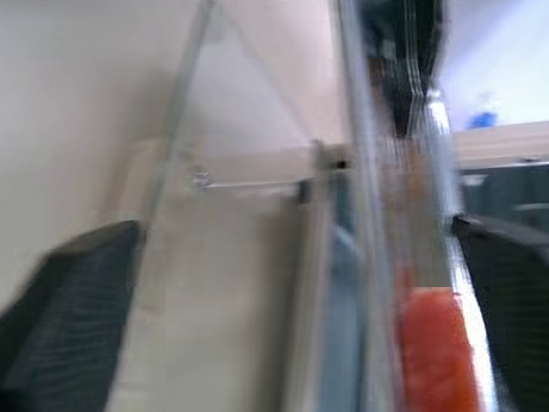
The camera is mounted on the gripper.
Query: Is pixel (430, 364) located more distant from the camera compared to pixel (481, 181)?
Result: no
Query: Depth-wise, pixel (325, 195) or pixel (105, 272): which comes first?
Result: pixel (105, 272)
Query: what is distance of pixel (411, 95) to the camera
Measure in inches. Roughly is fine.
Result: around 7in
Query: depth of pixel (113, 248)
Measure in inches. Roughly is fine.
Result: around 3in
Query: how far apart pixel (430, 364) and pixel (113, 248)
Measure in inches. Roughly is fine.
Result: around 3in
